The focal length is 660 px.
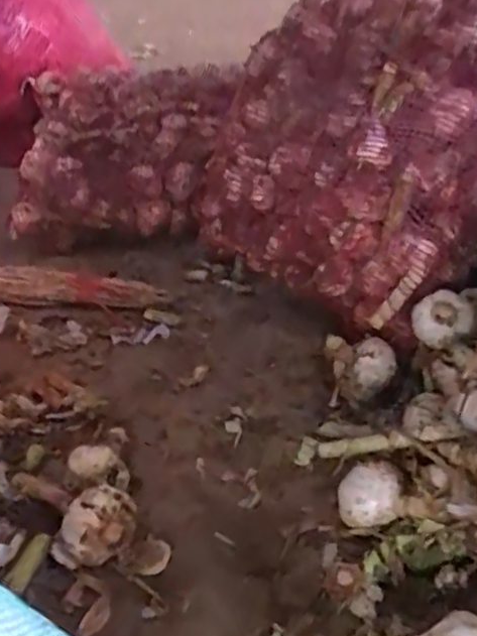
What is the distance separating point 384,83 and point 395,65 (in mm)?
30

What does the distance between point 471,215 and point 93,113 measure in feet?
1.91

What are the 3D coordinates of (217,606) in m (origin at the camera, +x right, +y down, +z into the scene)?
(-0.015, 0.198, 0.442)

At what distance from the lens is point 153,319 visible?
774 mm

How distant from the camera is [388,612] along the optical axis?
1.398ft

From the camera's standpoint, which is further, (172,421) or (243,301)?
(243,301)

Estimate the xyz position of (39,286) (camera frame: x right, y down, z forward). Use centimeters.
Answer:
(-23.7, -3.7, 79.3)

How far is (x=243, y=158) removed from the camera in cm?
74.5

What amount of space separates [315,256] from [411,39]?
22.6 cm

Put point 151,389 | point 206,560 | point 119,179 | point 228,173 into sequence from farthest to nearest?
point 119,179
point 228,173
point 151,389
point 206,560

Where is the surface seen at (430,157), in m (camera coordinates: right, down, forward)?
(0.178, -0.149, 0.615)

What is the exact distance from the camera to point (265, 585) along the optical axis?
1.503ft

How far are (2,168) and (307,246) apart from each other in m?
0.71

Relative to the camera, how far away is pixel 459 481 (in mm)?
463

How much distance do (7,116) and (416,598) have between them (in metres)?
1.03

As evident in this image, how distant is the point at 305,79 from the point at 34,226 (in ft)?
1.42

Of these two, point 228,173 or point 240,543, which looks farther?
point 228,173

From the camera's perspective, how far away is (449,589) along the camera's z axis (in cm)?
43.2

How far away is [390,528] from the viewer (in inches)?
18.12

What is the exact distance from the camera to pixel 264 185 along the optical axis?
725 millimetres

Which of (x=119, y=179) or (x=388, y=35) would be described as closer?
(x=388, y=35)

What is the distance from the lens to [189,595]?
0.45 m

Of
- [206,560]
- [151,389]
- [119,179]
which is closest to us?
[206,560]
